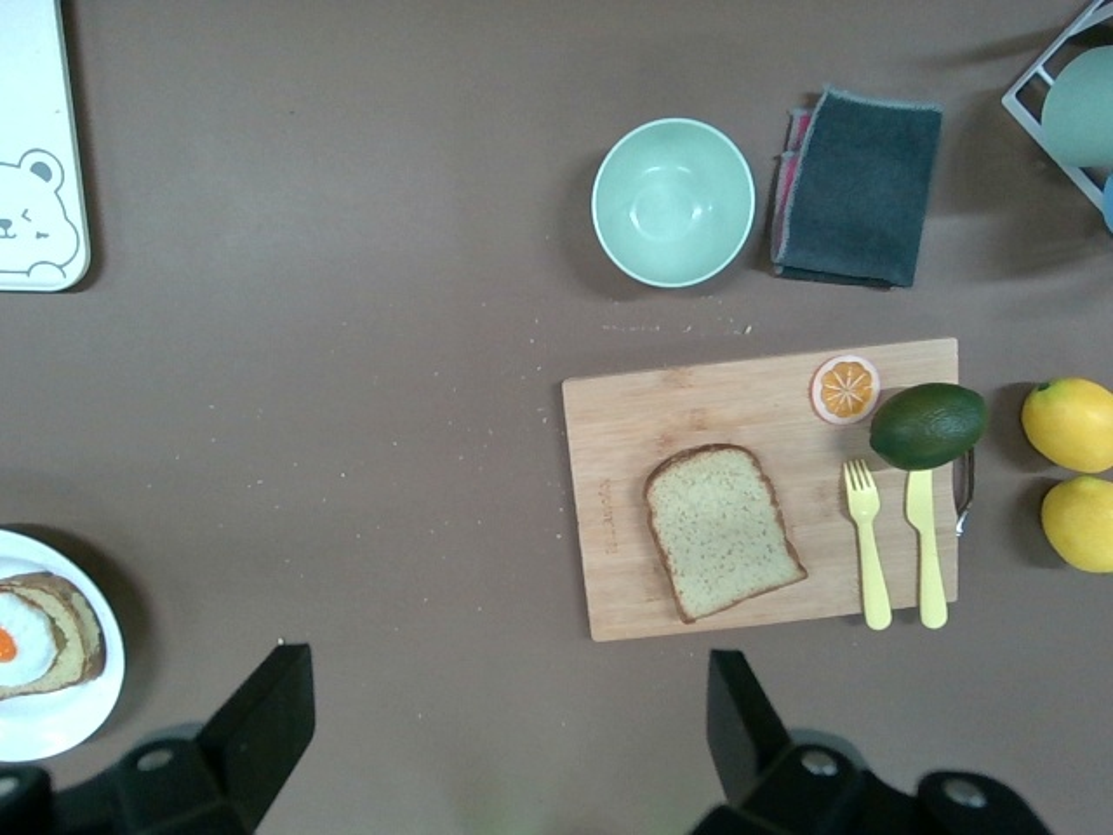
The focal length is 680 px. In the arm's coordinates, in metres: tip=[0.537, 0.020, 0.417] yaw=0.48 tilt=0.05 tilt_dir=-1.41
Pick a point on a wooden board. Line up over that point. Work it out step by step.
Wooden board: pixel (628, 421)
Going straight down, the gripper lands at: (551, 408)
Offset right in the image ≈ 0.065 m
Offset up in the image ≈ -0.011 m
Image right, in the arm's axes = (cos(yaw), sin(yaw)) = (cos(0.48), sin(0.48)) = (0.887, 0.462)
Image up, in the arm's axes = (-sin(yaw), cos(yaw)) = (-0.462, 0.887)
Move = offset right × image right + offset up × image up = 0.065 × (0.887, 0.462) + (-0.011) × (-0.462, 0.887) = (0.063, 0.020) m
Target = tip + move = (0.537, 0.020) + (0.063, 0.020) = (0.600, 0.040) m
Length of the move = √(0.063² + 0.020²) = 0.066 m
Lined up to begin with (within 0.02 m)? 0.066 ≥ 0.02, so no
